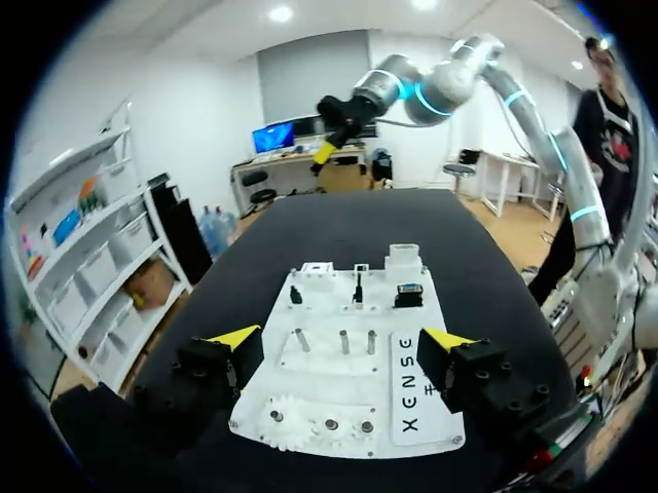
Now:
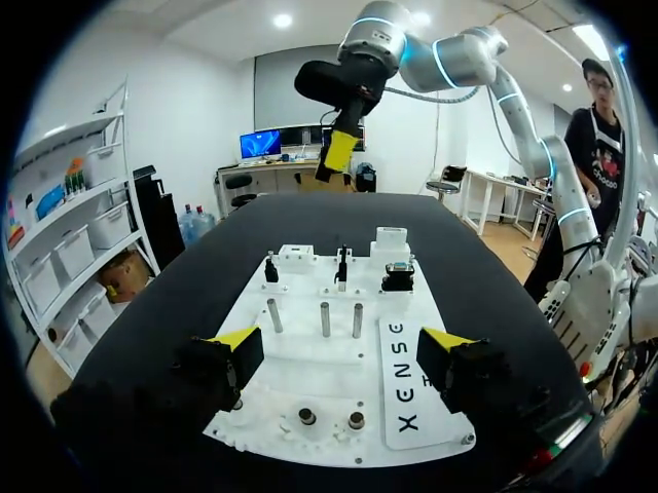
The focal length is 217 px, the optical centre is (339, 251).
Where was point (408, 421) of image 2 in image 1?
[410, 423]
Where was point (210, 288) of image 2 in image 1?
[241, 308]
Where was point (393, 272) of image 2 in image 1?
[403, 293]
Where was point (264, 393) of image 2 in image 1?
[299, 404]
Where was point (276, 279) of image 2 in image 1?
[300, 301]
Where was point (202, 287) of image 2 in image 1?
[233, 307]
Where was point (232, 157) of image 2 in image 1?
[246, 153]
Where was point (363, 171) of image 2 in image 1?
[379, 156]
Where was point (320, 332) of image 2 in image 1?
[340, 350]
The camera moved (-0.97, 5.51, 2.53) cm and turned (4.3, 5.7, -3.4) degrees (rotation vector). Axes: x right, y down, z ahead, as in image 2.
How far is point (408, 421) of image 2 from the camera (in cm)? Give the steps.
In image 1: (410, 423)
Lens distortion: too large to triangulate
Depth ≈ 12.2 cm
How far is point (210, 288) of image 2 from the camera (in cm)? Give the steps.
In image 1: (241, 308)
Lens distortion: too large to triangulate
Depth ≈ 28.8 cm
